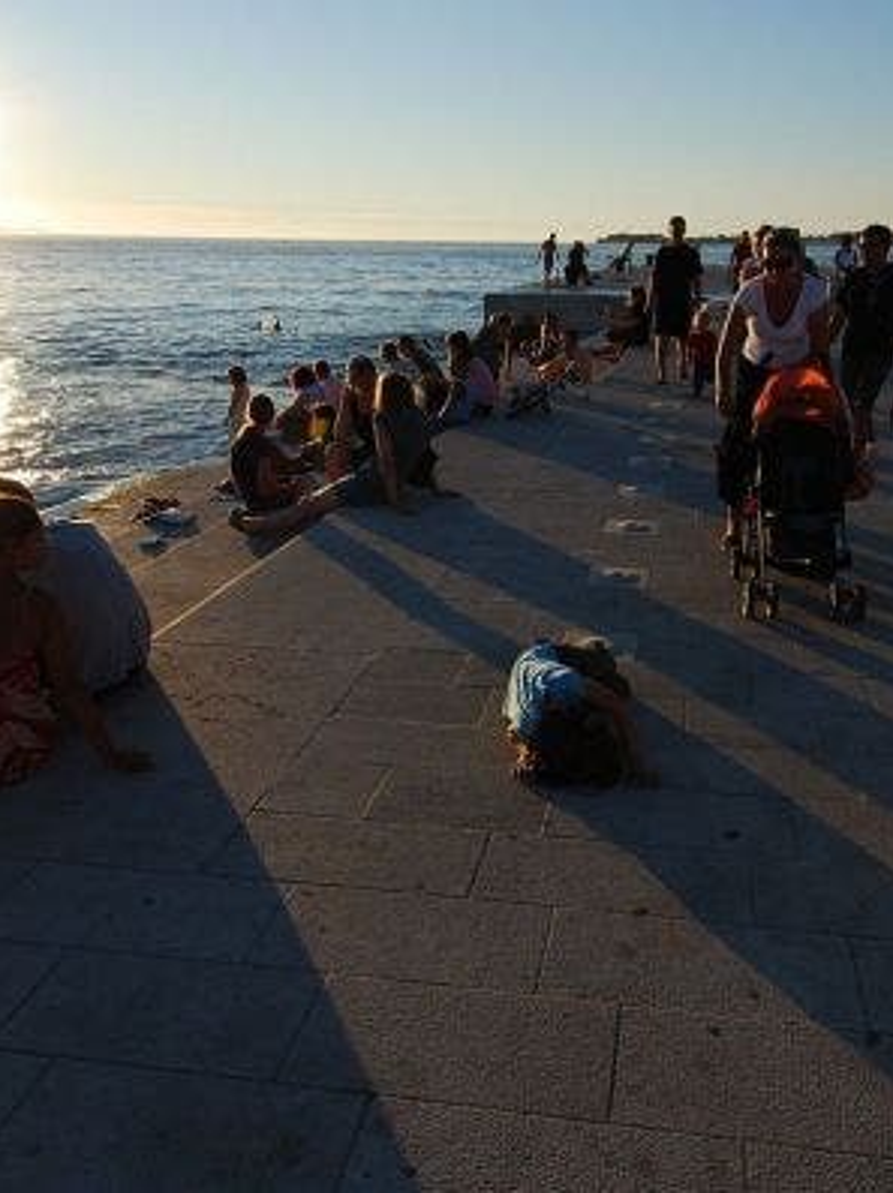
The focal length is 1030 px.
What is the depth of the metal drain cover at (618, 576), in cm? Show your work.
Opposite edges: (590, 573), (647, 579)
Real size ≈ 37.2 cm
Size in pixels = sqrt((647 - 590)^2 + (579 - 573)^2) = 57 px
Distance = focal length * real size / size in pixels = 1030 * 37.2 / 57 = 672.2 cm
